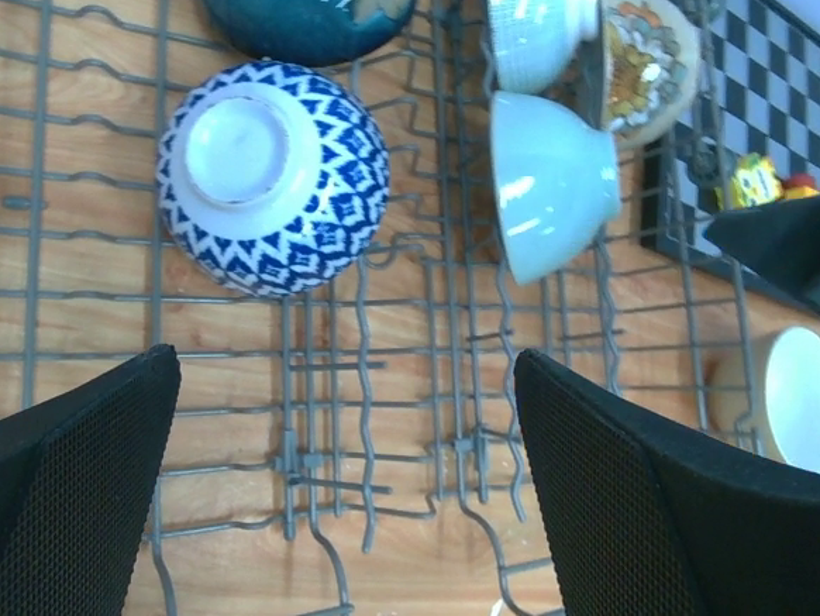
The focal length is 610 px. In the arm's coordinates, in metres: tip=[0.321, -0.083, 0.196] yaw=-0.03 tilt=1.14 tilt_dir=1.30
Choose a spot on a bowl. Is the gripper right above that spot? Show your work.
Bowl: at (271, 150)
Where the gripper would land: (175, 383)
Error right in the image ≈ 0.011 m
Error up in the image ≈ 0.093 m
Image right, in the arm's axes = (cos(yaw), sin(yaw)) = (cos(-0.03), sin(-0.03)) = (1.000, -0.030)
Image up, in the arm's axes = (-sin(yaw), cos(yaw)) = (0.030, 1.000)
Move = error right × image right + error up × image up = 0.011 × (1.000, -0.030) + 0.093 × (0.030, 1.000) = (0.014, 0.093) m
New position = tip + move = (0.321, -0.083) + (0.014, 0.093) = (0.335, 0.010) m
Distance to move = √(0.014² + 0.093²) = 0.094 m
Lined up (within 0.02 m)? 0.094 ≥ 0.02, so no
